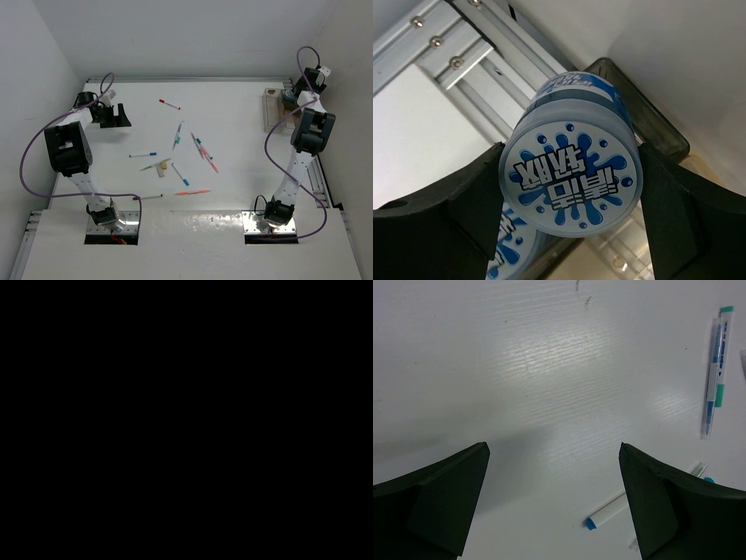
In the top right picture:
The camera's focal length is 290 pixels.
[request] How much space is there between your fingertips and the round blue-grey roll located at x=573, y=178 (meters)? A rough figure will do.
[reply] 0.03 m.
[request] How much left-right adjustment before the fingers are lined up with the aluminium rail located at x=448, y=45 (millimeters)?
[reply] 119 mm left.
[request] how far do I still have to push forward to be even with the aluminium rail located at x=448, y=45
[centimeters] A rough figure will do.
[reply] 14 cm.
